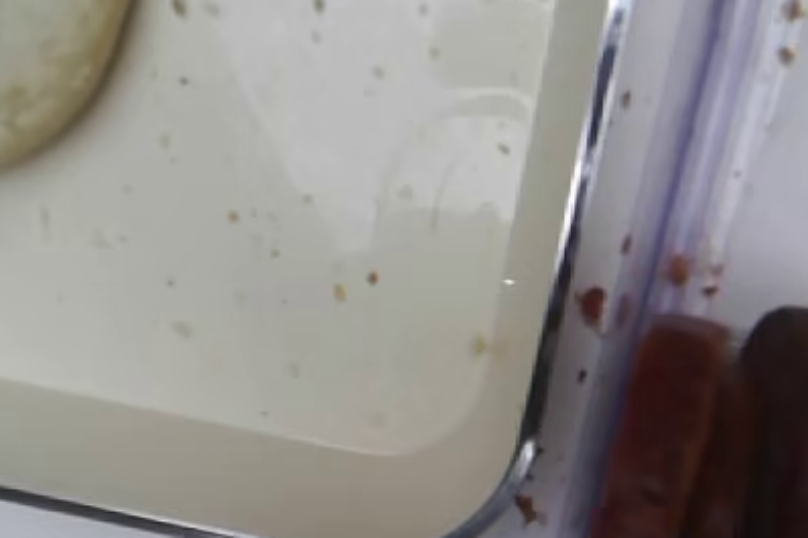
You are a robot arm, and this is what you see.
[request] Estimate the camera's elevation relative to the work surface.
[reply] about 17 centimetres
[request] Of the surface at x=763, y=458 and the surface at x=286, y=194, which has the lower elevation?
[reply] the surface at x=286, y=194
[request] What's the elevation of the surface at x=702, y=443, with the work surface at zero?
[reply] about 6 centimetres
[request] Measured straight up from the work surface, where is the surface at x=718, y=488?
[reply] about 6 centimetres
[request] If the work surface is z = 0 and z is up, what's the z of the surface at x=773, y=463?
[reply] about 5 centimetres
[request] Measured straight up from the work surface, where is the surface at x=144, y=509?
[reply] about 2 centimetres
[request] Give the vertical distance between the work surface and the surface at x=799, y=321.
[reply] about 4 centimetres
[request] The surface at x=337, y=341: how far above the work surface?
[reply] about 0 centimetres
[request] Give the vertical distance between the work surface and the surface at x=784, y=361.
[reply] about 4 centimetres
